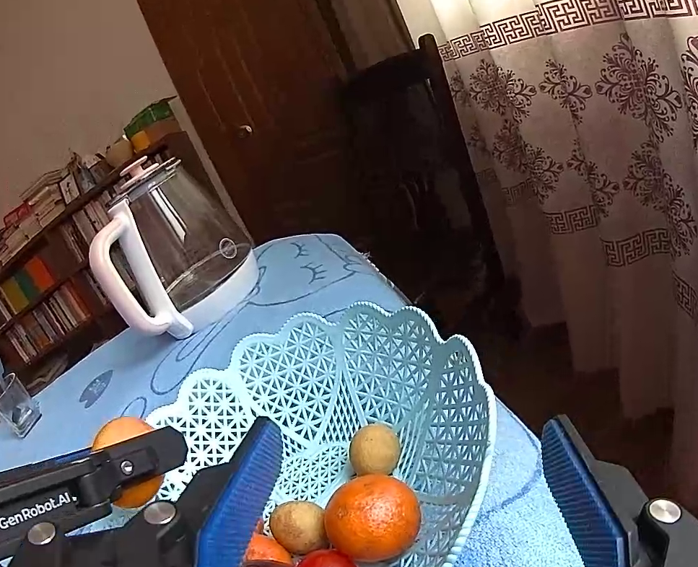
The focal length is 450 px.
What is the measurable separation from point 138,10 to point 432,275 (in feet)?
5.992

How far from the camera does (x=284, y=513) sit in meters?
0.175

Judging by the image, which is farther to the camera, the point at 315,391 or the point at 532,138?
the point at 532,138

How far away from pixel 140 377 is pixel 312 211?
169.4 cm

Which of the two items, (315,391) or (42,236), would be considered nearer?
(315,391)

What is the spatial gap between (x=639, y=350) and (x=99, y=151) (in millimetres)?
2209

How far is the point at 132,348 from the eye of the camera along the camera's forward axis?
0.556 metres

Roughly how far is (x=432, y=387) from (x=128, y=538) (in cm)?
16.1

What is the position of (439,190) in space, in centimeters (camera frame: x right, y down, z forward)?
(25.3, -26.8, 123.4)

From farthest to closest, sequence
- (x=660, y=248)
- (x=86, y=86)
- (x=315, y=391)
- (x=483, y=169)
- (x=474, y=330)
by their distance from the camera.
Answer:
1. (x=86, y=86)
2. (x=474, y=330)
3. (x=483, y=169)
4. (x=660, y=248)
5. (x=315, y=391)

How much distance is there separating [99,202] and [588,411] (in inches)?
81.72

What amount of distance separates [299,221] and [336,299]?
1.745 m

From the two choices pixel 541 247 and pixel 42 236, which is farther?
pixel 42 236

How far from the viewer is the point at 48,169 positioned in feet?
5.935

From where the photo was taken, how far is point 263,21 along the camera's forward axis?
1.741 m

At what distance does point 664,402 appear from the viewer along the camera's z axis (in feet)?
2.334

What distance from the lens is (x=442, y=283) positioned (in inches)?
52.75

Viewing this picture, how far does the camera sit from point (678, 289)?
48.7 cm

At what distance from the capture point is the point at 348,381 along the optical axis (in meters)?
0.250

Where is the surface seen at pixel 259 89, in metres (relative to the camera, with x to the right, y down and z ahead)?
(-0.425, -0.876, 1.858)

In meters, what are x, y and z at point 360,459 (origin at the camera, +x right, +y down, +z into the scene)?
(0.004, 0.081, 0.195)

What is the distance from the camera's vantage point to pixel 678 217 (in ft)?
1.422

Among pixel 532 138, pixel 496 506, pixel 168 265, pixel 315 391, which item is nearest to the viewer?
pixel 496 506
